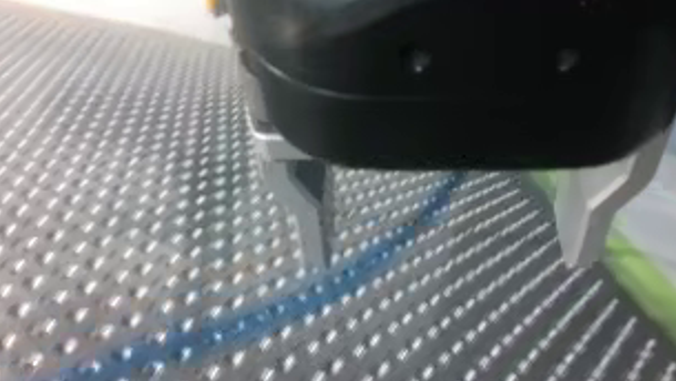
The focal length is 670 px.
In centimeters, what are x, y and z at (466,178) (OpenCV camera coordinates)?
(10.3, -1.0, 53.3)

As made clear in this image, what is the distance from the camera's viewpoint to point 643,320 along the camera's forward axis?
0.371 meters

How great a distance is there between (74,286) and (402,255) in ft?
0.563

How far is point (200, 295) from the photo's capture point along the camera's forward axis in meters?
0.299

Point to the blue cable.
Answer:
(251,313)

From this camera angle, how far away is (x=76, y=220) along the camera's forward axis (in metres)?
0.338

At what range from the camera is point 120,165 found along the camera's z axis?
40.7 cm

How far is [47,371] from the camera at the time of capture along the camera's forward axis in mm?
239

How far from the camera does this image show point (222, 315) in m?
0.290

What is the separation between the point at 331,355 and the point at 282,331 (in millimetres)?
25

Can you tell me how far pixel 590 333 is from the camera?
34.3cm

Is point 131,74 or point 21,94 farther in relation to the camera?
point 131,74

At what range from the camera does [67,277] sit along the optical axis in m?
0.295

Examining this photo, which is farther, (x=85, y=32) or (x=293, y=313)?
(x=85, y=32)

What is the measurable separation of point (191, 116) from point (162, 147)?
74 mm

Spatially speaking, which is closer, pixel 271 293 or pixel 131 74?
pixel 271 293

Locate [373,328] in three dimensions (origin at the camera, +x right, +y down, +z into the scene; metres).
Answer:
(0.016, 0.063, 0.305)

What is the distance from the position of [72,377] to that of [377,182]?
0.905 ft
